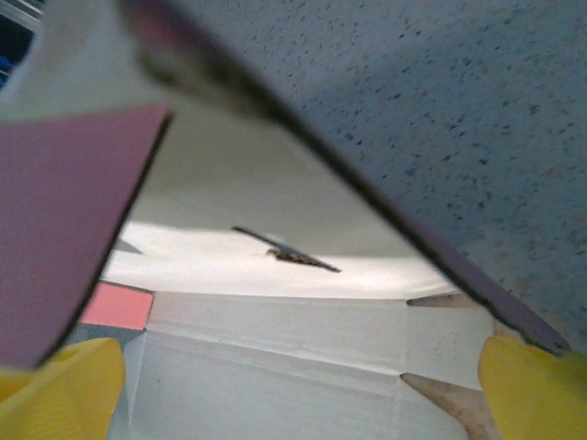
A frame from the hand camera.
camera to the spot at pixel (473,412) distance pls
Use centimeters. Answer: Roughly 11.3 centimeters.
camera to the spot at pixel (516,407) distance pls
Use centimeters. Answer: Roughly 7.9 centimeters.
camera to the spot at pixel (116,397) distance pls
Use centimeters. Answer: Roughly 9.2 centimeters.
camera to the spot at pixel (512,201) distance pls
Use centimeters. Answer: Roughly 12.1 centimeters.
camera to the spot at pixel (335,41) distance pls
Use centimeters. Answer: Roughly 19.9 centimeters.
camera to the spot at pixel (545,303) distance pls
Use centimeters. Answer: Roughly 10.8 centimeters.
